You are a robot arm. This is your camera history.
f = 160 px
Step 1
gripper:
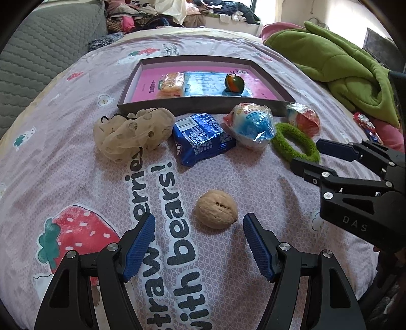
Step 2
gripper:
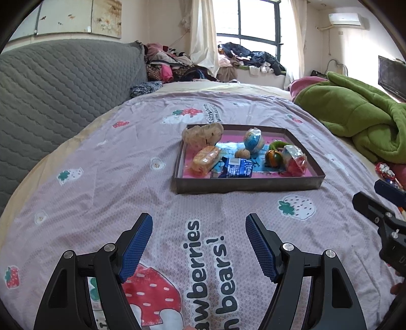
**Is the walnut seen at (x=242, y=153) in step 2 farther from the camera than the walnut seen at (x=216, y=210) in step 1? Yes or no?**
Yes.

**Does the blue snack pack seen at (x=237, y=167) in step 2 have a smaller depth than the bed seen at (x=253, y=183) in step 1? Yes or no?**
No.

